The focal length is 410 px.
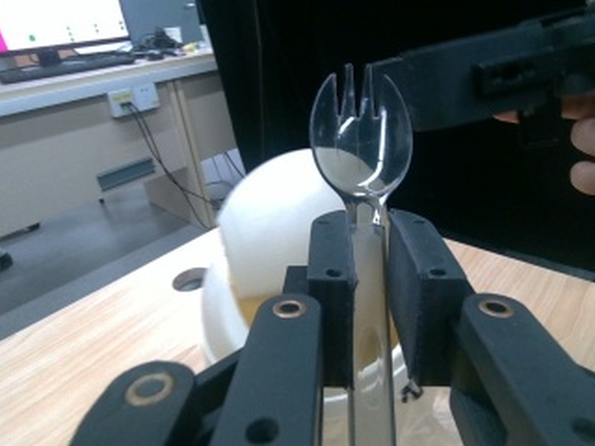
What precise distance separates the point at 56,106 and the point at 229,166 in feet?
2.58

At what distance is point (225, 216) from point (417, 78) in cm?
11.3

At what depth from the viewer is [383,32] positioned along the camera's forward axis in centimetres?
97.2

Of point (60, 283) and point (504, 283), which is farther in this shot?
point (60, 283)

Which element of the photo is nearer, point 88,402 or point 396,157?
point 396,157

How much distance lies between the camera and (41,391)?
0.39 m

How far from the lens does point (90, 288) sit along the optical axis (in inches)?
59.54

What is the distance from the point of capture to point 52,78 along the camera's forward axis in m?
1.41

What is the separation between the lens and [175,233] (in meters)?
1.81

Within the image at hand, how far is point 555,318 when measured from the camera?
14.99 inches

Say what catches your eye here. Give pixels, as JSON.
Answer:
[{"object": "clear plastic spork", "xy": [359, 140]}]

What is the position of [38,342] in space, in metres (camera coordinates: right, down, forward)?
(-0.276, 0.128, 0.449)

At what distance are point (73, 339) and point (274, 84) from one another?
1062 mm

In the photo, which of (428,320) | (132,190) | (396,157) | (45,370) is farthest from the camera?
(132,190)

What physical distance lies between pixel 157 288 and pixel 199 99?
1.25 meters

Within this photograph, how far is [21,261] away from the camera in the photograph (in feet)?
5.71

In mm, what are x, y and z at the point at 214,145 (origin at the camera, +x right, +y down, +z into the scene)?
(-340, -321, 1706)

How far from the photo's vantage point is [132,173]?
1.51 metres
